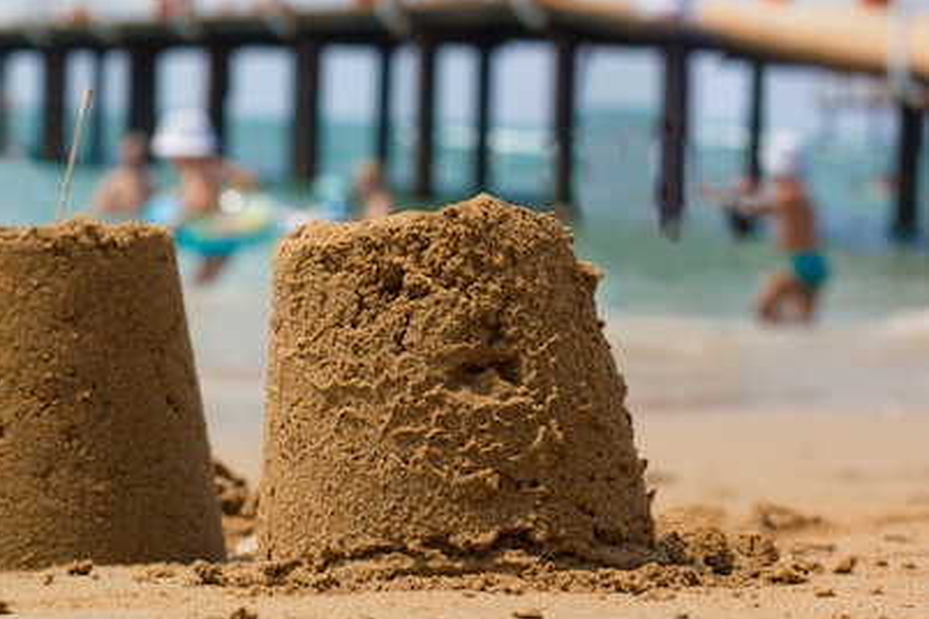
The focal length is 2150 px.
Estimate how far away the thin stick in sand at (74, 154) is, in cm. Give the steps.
Endpoints: (90, 85), (56, 224)
True size: about 31.0 cm
Size in pixels = sqrt((90 - 56)^2 + (224 - 85)^2) = 143 px
Depth = focal length * true size / size in pixels = 2150 * 31.0 / 143 = 466.1 cm
